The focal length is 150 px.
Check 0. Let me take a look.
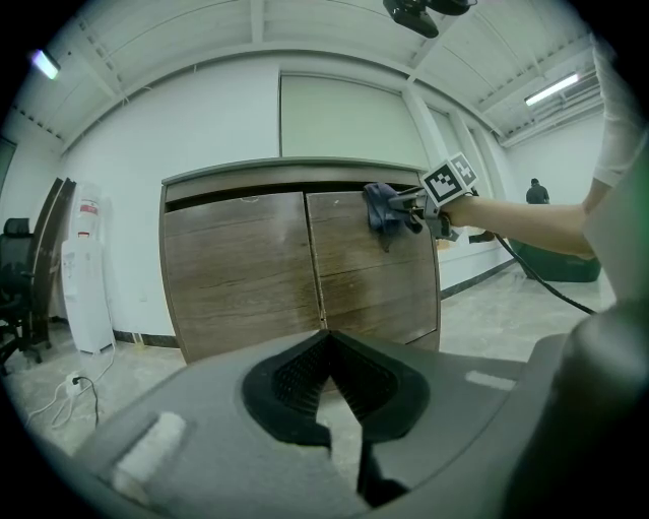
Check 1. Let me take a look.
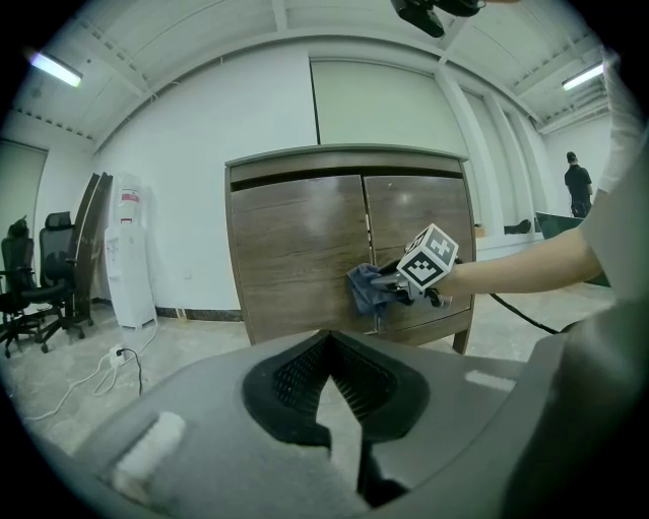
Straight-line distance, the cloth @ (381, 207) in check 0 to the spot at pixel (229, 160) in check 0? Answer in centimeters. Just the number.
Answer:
98.6
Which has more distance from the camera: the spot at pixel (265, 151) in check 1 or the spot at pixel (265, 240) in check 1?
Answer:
spot at pixel (265, 151) in check 1
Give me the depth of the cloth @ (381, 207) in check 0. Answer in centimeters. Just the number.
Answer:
36.0
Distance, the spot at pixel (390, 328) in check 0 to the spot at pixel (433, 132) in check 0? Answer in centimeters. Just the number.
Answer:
202.3
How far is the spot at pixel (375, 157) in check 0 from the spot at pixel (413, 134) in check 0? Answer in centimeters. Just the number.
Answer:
72.5
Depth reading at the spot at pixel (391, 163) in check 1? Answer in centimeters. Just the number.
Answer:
36.5
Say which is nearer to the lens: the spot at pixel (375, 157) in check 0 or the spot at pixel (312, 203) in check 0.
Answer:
spot at pixel (312, 203) in check 0
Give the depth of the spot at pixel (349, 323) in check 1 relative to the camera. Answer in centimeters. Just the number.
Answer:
40.7
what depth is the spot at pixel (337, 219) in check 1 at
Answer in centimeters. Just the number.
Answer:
38.0
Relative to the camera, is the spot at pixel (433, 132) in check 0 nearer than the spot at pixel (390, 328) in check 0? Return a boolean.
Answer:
false
